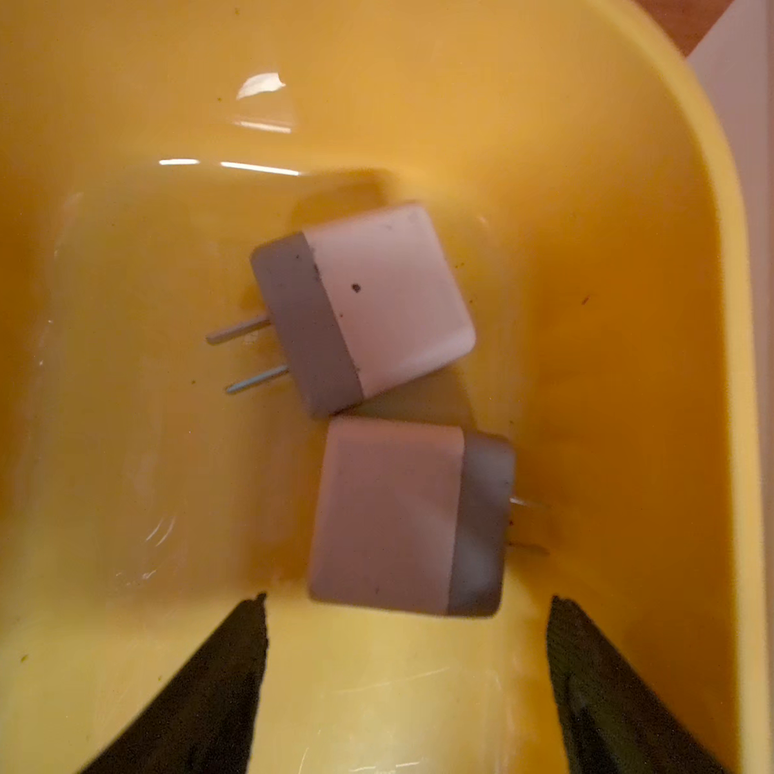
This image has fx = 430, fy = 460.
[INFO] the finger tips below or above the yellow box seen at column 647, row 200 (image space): Below
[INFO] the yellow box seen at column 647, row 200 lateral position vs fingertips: Right: 51 millimeters
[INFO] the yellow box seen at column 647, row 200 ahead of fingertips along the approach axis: 32 millimeters
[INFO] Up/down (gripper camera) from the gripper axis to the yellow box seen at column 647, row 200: Up
